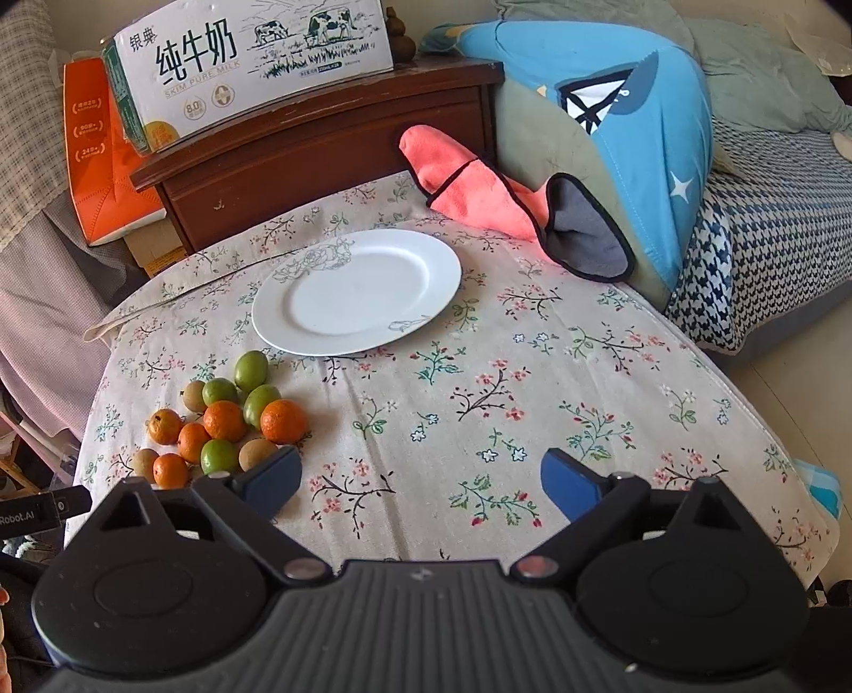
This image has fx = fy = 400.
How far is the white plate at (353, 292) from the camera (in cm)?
37.6
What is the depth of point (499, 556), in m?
0.197
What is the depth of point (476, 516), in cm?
21.5
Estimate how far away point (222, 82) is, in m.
0.365
